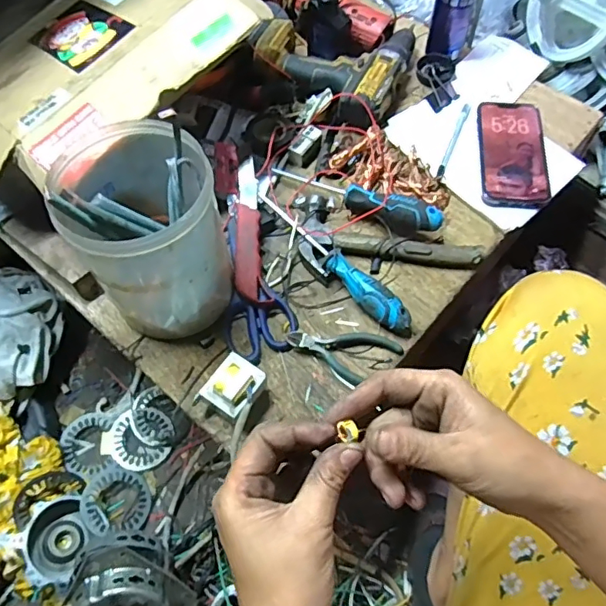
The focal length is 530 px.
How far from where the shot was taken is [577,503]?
0.299 m

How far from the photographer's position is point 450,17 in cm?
70.5

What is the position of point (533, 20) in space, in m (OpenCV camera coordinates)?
(0.364, -0.447, 0.817)

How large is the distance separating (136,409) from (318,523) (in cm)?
61.8

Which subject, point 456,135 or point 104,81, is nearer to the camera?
point 104,81

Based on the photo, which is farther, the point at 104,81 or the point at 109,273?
the point at 104,81

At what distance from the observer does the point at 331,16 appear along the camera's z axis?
2.261 ft

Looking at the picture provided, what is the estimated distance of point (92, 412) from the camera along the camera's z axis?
0.855 meters

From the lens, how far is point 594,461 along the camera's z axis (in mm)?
435

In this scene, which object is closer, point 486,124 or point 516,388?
point 516,388

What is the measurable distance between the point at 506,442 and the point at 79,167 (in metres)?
0.417

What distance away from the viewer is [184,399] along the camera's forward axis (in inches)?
21.12

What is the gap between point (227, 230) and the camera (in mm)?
610

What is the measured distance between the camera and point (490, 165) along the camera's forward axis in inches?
25.36

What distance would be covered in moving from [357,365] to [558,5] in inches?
23.70

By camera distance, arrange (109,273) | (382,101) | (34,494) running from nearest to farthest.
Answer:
(109,273) → (382,101) → (34,494)

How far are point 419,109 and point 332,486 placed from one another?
55.2cm

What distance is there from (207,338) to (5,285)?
48.1 cm

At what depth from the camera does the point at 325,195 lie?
25.34 inches

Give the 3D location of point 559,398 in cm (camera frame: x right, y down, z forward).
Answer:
(21.6, 8.0, 45.1)

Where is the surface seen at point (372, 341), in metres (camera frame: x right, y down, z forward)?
(0.072, 0.040, 0.552)

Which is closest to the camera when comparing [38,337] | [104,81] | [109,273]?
[109,273]

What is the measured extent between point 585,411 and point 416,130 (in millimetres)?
401
